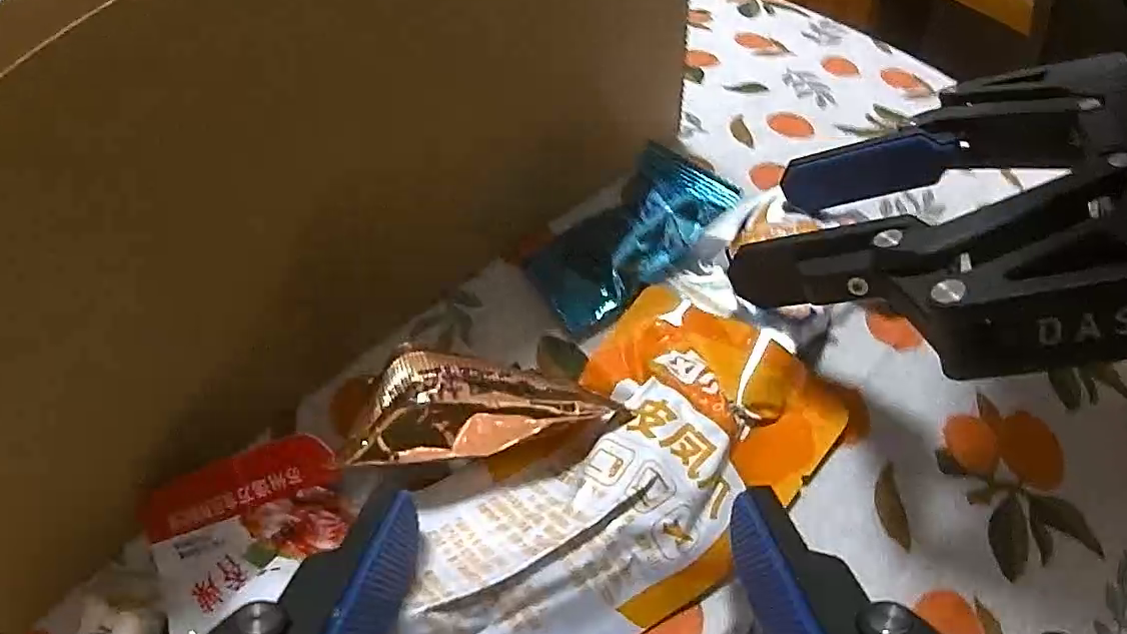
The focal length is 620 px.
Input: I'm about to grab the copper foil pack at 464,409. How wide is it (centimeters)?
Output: 2.2 centimeters.
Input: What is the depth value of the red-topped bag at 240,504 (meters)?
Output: 0.130 meters.
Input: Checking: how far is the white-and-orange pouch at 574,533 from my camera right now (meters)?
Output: 0.123 meters.
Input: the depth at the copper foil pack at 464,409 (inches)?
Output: 5.1 inches.
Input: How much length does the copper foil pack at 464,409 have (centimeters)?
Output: 5.6 centimeters.
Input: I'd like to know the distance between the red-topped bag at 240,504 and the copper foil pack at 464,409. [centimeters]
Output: 6.3 centimeters.
